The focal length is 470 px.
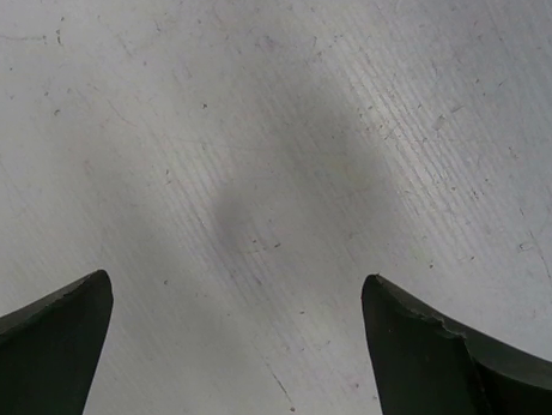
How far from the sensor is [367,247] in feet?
0.693

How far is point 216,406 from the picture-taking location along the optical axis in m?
0.235

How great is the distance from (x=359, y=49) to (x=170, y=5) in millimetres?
82

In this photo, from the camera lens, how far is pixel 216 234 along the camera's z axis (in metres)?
0.218

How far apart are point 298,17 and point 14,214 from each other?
0.165 m

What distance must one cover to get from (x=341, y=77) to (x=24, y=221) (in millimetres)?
168

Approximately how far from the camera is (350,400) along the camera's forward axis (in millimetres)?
225

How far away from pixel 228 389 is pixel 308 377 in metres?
0.042

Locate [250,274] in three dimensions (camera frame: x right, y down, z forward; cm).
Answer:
(-1.2, 3.1, 22.0)

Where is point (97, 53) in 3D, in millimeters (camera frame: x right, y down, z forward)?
(-80, -69, 210)

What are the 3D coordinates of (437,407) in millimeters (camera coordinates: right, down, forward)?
(31, 38, 89)

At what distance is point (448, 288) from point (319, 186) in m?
0.074

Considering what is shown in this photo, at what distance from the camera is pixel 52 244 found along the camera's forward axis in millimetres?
229

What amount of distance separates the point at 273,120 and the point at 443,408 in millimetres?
145

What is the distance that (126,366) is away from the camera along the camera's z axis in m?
0.237

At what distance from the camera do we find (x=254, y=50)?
20.2 cm

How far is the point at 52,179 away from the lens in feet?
0.732

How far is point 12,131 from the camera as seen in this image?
22.1 cm
